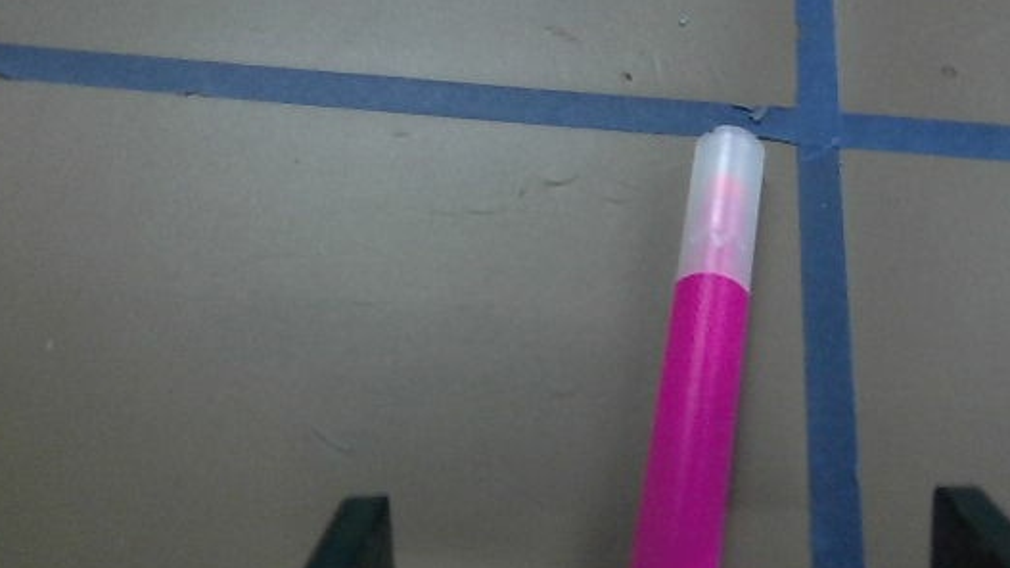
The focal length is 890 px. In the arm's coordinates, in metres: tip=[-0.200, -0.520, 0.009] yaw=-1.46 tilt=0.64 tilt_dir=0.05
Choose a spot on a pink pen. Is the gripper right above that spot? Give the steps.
Pink pen: pixel (677, 547)
Where the gripper would land: (653, 519)
Error right in the picture ≈ 0.005 m
Error up in the picture ≈ -0.005 m
Picture right, in the arm's axes = (cos(yaw), sin(yaw)) = (cos(-1.46), sin(-1.46)) = (0.111, -0.994)
Picture up, in the arm's axes = (-sin(yaw), cos(yaw)) = (0.994, 0.111)
Move = error right × picture right + error up × picture up = 0.005 × (0.111, -0.994) + (-0.005) × (0.994, 0.111) = (-0.004, -0.006) m
New position = tip + move = (-0.200, -0.520) + (-0.004, -0.006) = (-0.204, -0.526) m
Length of the move = √((-0.004)² + (-0.006)²) = 0.007 m
Lined up (within 0.02 m)? 0.007 < 0.02, so yes
